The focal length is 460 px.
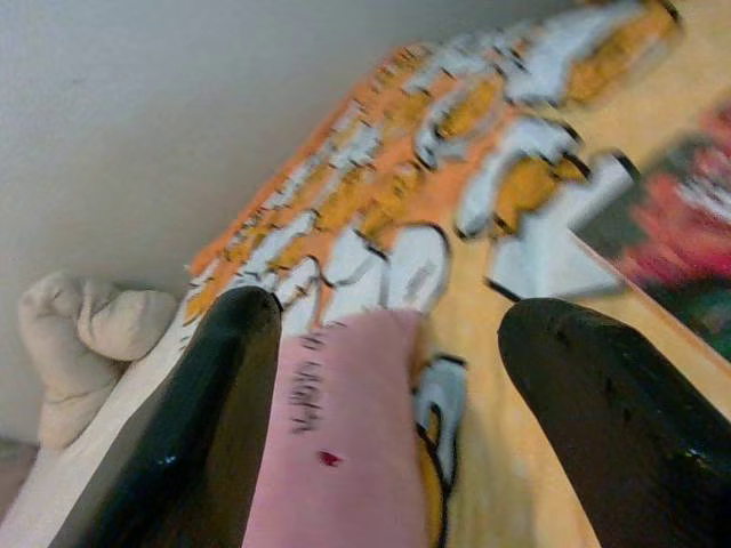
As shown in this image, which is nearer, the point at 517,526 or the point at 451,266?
the point at 517,526

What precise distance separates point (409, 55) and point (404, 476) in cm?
100.2

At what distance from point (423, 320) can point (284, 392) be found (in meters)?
0.170

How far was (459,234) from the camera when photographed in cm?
43.2

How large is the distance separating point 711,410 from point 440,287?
34.2cm

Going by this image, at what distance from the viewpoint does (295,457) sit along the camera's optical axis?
8.47 inches

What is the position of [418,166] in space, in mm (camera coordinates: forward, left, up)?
(618, -70, 140)

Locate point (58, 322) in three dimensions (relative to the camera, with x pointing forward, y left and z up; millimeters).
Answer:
(1120, 744, -124)

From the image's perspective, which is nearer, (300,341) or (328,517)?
(328,517)

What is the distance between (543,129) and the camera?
17.41 inches

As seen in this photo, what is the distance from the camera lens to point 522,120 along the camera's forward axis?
48.3 cm

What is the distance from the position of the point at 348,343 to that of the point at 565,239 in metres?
0.168

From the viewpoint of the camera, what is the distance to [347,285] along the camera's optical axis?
54.9 cm

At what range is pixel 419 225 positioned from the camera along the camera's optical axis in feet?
1.668

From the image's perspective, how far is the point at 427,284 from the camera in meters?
0.423

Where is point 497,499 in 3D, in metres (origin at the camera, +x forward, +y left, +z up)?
(0.249, -0.070, -0.123)

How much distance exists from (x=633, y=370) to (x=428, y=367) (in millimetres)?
288

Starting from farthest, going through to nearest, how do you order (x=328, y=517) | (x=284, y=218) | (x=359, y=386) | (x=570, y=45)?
(x=284, y=218) → (x=570, y=45) → (x=359, y=386) → (x=328, y=517)

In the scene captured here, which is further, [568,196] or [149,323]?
[149,323]

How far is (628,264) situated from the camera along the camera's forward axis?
275mm

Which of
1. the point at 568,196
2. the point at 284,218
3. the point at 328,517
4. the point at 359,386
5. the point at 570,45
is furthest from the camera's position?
the point at 284,218

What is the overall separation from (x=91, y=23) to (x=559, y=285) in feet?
3.565

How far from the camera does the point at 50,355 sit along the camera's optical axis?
1113 millimetres
